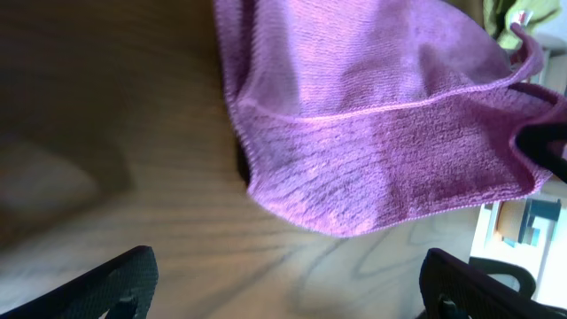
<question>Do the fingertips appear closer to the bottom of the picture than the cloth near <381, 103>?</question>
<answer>Yes</answer>
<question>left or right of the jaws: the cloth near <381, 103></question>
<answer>Right</answer>
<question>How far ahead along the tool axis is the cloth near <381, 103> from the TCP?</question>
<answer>4.5 inches</answer>
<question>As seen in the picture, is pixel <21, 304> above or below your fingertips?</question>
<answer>Below</answer>
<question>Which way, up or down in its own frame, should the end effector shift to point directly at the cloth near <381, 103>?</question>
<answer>Up</answer>
